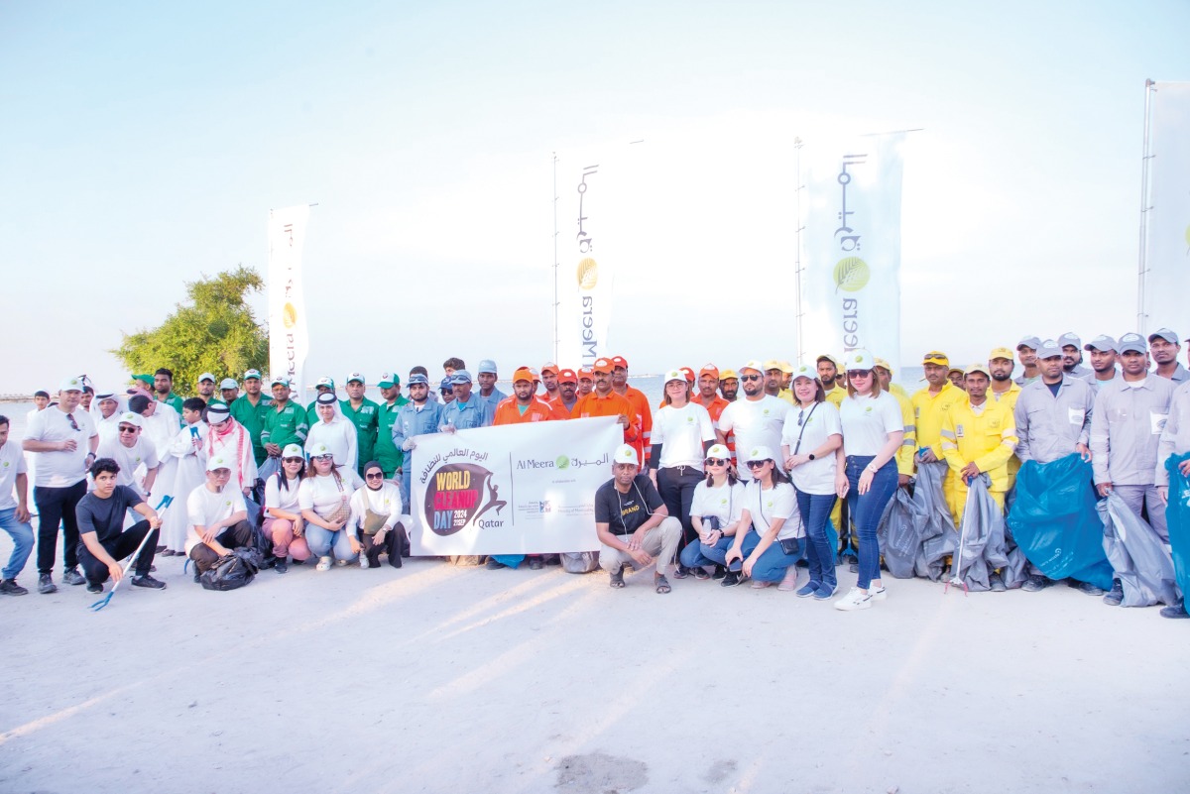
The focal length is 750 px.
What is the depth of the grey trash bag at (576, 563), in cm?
687.5
